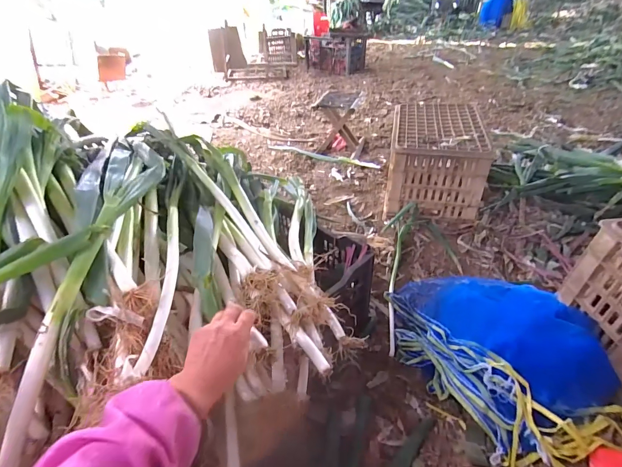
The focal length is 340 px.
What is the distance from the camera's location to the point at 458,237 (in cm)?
120.9

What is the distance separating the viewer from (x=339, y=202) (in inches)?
57.09

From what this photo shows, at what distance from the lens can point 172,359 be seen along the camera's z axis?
495 mm

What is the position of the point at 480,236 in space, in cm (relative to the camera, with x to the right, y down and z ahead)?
(58.7, 0.9, 118.1)

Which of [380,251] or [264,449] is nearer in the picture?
[264,449]

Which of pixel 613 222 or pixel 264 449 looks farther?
pixel 613 222

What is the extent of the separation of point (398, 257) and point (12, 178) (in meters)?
0.983

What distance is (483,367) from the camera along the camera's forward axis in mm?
719

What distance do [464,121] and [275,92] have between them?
172.4 cm

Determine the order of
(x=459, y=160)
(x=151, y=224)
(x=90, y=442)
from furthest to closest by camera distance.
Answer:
(x=459, y=160), (x=151, y=224), (x=90, y=442)

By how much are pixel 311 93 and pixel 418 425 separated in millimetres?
2371

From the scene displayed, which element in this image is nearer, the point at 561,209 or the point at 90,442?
the point at 90,442

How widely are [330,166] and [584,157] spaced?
46.84 inches

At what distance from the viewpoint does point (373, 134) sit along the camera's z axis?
1938mm

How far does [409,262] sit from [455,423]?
0.496 meters

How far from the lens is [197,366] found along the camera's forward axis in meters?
0.420

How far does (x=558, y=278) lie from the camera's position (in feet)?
3.411

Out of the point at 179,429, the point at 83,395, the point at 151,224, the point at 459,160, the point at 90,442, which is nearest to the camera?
the point at 90,442

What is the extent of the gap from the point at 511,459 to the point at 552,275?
61.6 cm

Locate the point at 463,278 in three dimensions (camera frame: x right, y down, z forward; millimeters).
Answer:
(476, 141, 1062)

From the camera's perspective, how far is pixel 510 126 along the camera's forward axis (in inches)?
77.21

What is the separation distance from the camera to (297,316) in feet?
1.955

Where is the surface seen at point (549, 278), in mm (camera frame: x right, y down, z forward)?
(728, 137, 1039)
